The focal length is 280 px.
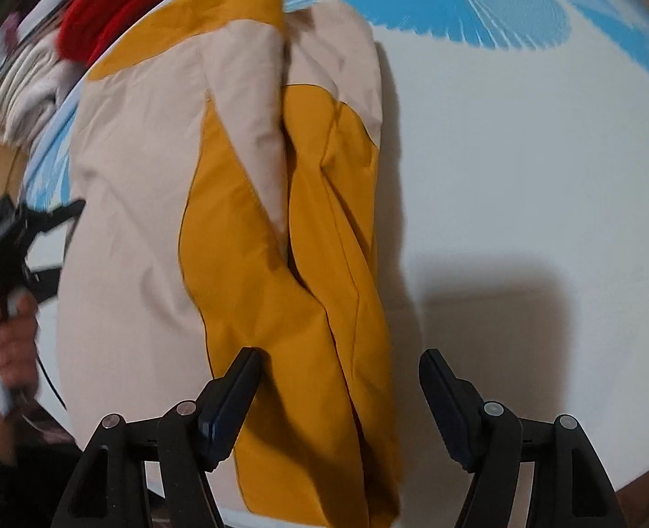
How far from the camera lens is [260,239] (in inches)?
4.48

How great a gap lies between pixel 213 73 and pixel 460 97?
15.7 centimetres

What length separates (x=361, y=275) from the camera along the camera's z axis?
10.7cm

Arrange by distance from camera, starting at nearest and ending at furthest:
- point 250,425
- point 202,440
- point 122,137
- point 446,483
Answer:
point 202,440, point 250,425, point 446,483, point 122,137

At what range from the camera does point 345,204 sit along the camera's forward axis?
0.382 feet

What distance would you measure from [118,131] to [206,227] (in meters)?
0.152

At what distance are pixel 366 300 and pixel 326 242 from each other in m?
0.028

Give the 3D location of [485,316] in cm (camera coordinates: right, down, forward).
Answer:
(8.8, 2.8, 13.4)

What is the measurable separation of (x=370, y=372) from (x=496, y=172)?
0.136 meters

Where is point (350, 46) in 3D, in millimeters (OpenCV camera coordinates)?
(15, -141, 141)

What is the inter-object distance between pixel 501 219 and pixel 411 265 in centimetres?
6.1

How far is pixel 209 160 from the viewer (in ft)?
0.392

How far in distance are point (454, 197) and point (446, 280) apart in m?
0.049

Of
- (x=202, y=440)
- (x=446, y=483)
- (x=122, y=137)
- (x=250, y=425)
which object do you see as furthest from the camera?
(x=122, y=137)

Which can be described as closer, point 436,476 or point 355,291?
point 355,291

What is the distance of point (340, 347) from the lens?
105mm

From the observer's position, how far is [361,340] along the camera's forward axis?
10.3 centimetres

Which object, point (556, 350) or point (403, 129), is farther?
point (403, 129)

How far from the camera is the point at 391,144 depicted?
16.3 cm

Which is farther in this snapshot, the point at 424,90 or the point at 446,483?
the point at 424,90

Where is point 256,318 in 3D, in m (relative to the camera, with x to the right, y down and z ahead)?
(-0.028, 0.022, 0.111)

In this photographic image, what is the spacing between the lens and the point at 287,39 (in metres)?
0.136

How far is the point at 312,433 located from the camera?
0.097m
